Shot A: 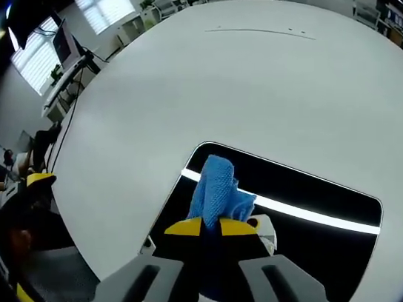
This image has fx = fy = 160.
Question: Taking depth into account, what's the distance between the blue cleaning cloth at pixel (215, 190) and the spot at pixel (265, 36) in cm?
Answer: 36.5 cm

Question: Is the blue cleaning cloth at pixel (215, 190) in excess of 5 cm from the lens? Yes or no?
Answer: yes

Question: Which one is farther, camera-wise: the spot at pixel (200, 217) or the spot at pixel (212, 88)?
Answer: the spot at pixel (212, 88)

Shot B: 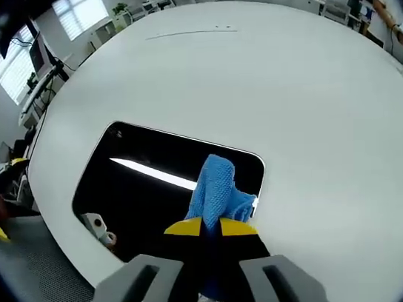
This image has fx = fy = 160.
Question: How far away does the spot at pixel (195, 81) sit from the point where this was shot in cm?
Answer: 23.0 cm

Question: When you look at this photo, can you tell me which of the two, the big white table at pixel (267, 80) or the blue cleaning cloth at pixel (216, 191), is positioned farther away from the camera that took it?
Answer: the big white table

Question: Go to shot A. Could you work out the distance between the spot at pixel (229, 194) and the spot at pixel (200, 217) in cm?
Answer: 2.8 cm

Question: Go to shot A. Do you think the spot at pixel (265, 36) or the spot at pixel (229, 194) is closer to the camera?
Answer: the spot at pixel (229, 194)

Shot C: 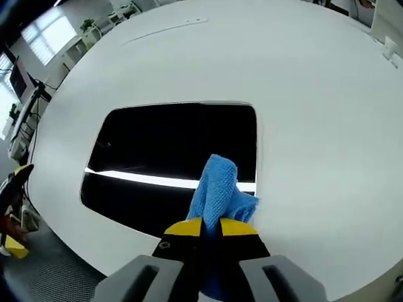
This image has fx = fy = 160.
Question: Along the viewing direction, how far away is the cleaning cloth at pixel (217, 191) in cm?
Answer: 10.8 cm

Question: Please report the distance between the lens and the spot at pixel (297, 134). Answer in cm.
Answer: 15.0 cm

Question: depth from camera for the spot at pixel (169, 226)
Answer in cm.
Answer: 13.4 cm

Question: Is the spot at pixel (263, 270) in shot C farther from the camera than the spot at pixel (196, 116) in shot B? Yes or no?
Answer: no

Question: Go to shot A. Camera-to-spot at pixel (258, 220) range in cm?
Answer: 11.9 cm

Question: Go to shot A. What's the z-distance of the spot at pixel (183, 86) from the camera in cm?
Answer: 24.6 cm

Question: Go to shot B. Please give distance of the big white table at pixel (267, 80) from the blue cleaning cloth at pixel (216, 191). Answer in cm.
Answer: 19.1 cm

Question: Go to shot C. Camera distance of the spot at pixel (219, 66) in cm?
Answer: 22.4 cm

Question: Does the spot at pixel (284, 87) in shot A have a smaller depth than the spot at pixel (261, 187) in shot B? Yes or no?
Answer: no

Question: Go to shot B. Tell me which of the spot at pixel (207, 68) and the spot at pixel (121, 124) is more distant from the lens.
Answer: the spot at pixel (207, 68)

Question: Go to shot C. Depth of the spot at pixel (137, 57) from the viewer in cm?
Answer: 31.2 cm

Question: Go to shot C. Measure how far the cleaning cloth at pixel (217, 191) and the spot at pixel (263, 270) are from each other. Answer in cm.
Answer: 6.5 cm

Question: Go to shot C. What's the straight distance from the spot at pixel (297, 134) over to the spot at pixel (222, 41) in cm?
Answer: 24.3 cm

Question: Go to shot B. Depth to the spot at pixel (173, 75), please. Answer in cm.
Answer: 25.3 cm

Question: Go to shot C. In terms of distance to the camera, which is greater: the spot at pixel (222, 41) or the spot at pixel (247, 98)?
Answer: the spot at pixel (222, 41)

